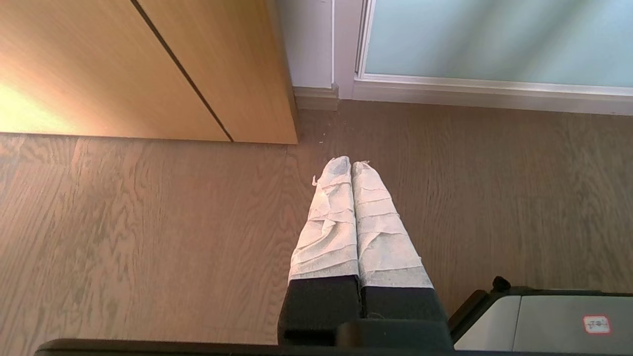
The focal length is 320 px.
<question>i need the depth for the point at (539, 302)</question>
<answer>It's about 440 mm away.</answer>
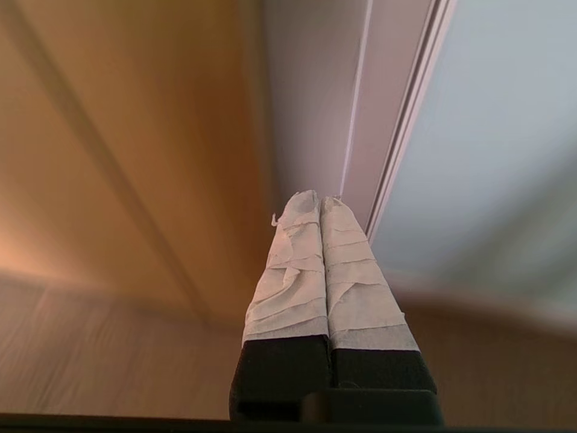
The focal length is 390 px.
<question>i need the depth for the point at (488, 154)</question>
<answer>It's about 504 mm away.</answer>
